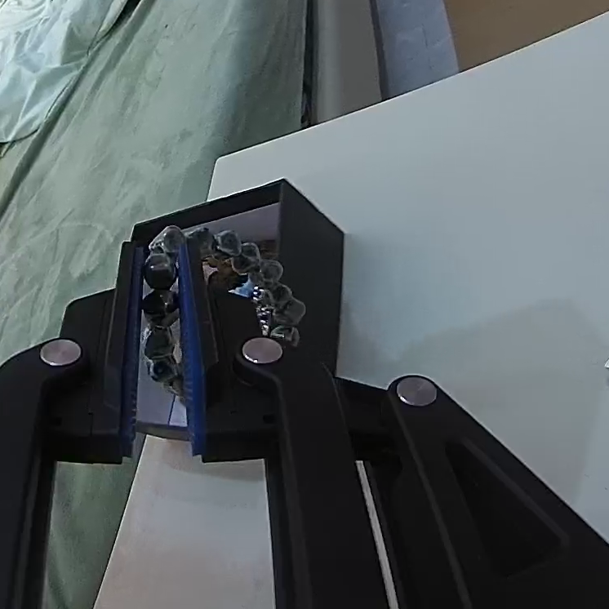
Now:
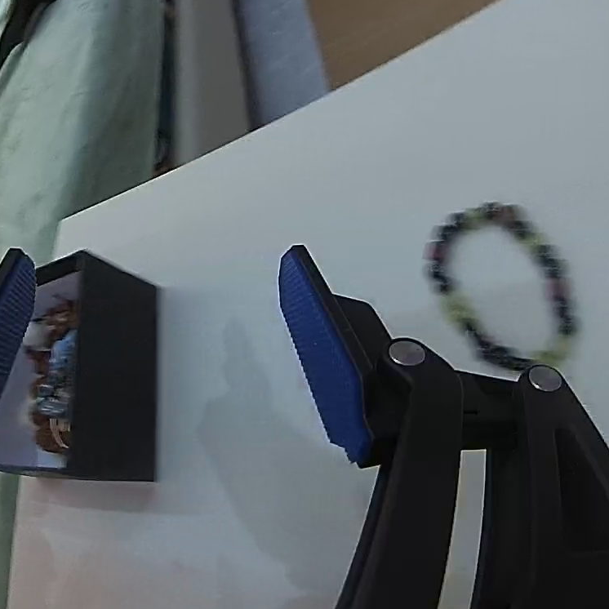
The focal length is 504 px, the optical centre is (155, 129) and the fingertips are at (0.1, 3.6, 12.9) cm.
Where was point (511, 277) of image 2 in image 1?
out of view
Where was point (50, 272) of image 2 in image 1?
[233, 204]
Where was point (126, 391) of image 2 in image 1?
[315, 345]
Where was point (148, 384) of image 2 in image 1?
[332, 338]
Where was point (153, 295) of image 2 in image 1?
[340, 240]
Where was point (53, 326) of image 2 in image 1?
[219, 270]
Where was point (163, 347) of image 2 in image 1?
[345, 299]
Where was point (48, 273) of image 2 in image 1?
[230, 205]
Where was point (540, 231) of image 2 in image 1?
out of view
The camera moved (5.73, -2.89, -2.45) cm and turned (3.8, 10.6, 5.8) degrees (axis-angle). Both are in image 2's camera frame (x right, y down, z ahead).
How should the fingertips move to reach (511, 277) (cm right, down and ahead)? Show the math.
In image 1: out of view, so can't triangulate
Estimated depth ~ 15.3 cm
Right of the camera ~ 13.8 cm
Down from the camera ~ 5.8 cm
Offset = (right, down, depth) - fingertips = (13.8, 5.8, 15.3) - (0.1, 3.6, 12.9) = (13.7, 2.2, 2.4) cm
Is that point where the fingertips would close? no
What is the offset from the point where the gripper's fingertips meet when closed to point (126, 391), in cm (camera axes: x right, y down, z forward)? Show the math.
In image 1: (315, 345)
Lens distortion: too large to triangulate
Estimated depth ~ 22.5 cm
Right of the camera ~ -1.4 cm
Down from the camera ~ 13.0 cm
Offset = (right, down, depth) - fingertips = (-1.4, 13.0, 22.5) - (0.1, 3.6, 12.9) = (-1.5, 9.4, 9.6) cm
Is that point where the fingertips would close? no
